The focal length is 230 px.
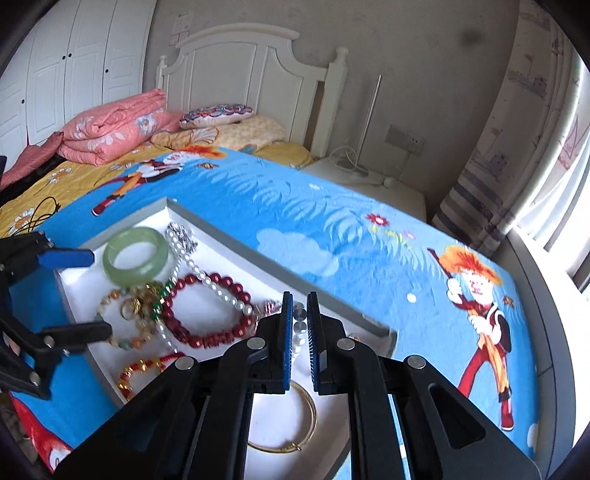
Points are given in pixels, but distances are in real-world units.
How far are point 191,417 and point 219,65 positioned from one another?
1.566 meters

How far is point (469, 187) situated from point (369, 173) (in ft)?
1.548

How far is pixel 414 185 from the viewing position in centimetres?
96.1

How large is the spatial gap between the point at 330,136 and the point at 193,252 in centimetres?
100.4

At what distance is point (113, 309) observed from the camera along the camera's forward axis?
152mm

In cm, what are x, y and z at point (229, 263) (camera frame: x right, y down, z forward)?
(-6.8, 1.9, 22.4)

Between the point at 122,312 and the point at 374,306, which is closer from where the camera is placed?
the point at 122,312

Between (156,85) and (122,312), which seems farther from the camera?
(156,85)

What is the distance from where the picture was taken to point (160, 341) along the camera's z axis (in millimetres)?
147

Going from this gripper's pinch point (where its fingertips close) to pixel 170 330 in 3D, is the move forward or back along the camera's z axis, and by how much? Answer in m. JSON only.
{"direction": "forward", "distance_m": 0.022}

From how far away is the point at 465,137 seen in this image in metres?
0.721

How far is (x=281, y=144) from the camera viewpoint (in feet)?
3.413

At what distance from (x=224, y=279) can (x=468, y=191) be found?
2.586 ft

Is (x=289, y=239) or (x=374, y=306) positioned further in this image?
(x=289, y=239)

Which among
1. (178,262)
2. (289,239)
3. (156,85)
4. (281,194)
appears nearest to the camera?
(178,262)

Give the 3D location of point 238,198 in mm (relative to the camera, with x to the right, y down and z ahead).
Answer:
(-87, -68, 328)

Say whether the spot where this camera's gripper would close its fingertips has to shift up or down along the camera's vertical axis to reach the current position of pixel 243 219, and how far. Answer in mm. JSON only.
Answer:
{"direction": "up", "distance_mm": 68}

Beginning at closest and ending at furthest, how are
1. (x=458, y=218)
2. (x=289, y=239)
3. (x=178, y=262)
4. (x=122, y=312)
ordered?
(x=122, y=312)
(x=178, y=262)
(x=289, y=239)
(x=458, y=218)

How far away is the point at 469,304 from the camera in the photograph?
24.1cm

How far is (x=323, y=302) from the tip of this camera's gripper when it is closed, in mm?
63

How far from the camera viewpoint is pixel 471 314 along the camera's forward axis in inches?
8.95

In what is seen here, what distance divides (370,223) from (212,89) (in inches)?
55.10

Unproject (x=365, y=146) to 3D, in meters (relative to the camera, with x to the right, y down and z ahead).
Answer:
(0.325, -0.466, 0.975)

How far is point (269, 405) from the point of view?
0.429 feet

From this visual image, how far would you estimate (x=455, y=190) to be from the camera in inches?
25.66

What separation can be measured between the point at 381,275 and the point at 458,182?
2.205 feet

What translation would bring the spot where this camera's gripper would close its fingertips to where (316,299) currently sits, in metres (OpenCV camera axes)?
(0.008, -0.010, -0.021)
